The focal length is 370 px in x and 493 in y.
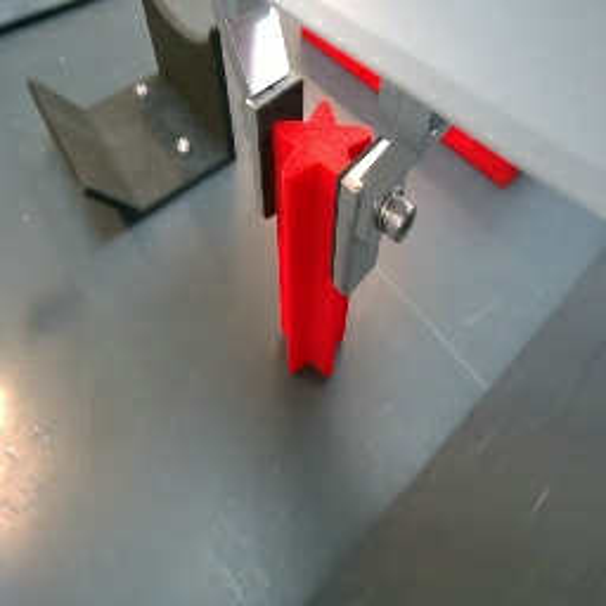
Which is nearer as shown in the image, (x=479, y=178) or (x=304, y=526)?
(x=304, y=526)

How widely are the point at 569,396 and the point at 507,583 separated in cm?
7.4

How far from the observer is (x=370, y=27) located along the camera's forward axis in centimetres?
7.9

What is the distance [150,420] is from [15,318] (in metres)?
0.107

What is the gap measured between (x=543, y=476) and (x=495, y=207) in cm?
16.5

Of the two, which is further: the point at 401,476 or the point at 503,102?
the point at 401,476

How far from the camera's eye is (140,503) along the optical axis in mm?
172

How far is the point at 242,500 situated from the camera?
0.172 m

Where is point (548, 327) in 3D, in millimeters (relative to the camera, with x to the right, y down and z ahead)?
(135, 10, 196)

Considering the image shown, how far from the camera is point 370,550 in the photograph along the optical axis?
0.149 meters

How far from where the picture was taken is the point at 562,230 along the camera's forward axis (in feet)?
0.798

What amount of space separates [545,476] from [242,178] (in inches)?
8.83

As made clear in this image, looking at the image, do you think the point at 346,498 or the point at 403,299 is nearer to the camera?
the point at 346,498

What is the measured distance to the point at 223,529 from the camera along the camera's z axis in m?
0.167

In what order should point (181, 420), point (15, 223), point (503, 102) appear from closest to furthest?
point (503, 102) → point (181, 420) → point (15, 223)

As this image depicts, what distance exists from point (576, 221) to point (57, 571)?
0.332 metres

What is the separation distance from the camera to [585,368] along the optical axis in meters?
0.160

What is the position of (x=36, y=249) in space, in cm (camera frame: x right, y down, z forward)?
(-17.5, -2.7, 24.6)

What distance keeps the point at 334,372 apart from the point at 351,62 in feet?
0.761

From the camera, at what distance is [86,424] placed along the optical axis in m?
0.190

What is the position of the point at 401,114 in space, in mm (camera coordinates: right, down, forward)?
(29, -39, 102)

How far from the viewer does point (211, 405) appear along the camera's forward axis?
0.194 meters

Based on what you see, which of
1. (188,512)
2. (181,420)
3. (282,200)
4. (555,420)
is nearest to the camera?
(282,200)
